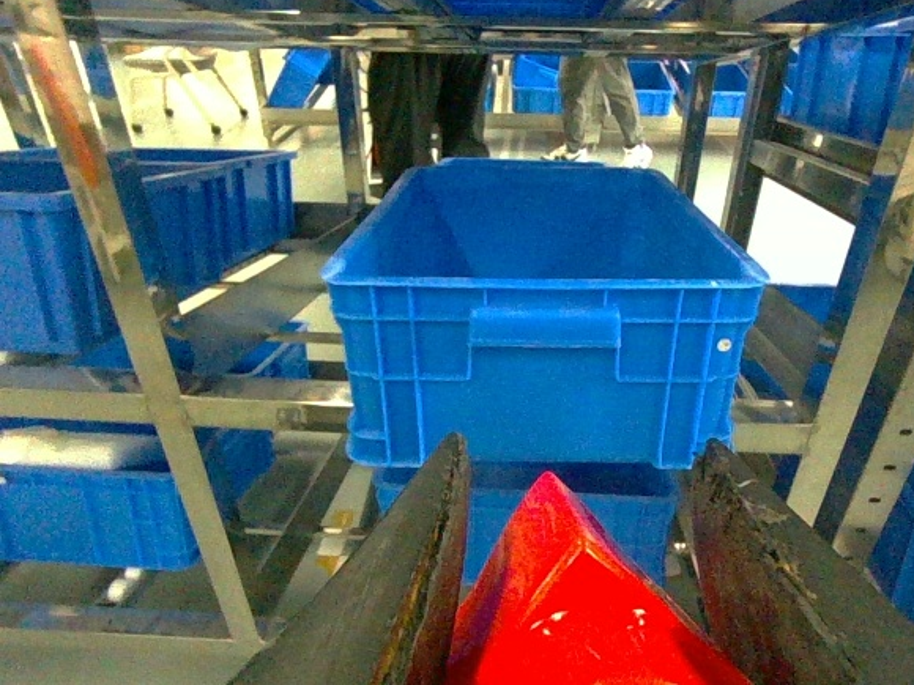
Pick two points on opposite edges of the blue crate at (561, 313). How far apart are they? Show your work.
True size ~ 30.7 cm
Edges: (334, 312), (755, 314)
Size in pixels = sqrt((755 - 334)**2 + (314 - 312)**2) = 421 px
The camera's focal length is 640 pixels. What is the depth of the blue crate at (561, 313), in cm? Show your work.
Distance = focal length * true size / size in pixels = 640 * 30.7 / 421 = 46.7 cm
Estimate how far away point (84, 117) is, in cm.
49.1
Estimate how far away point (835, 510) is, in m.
0.73
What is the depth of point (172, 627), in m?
0.87
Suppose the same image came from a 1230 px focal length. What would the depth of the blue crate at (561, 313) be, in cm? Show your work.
Distance = focal length * true size / size in pixels = 1230 * 30.7 / 421 = 89.7 cm
